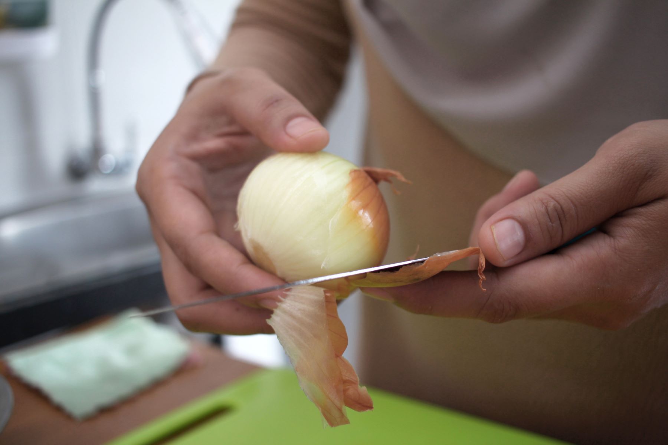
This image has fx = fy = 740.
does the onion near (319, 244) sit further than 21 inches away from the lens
nope
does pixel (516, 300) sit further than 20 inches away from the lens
nope
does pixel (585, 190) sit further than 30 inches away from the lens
nope
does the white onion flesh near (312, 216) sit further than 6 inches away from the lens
yep
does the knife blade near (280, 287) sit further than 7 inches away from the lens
yep
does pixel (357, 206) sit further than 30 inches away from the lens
nope
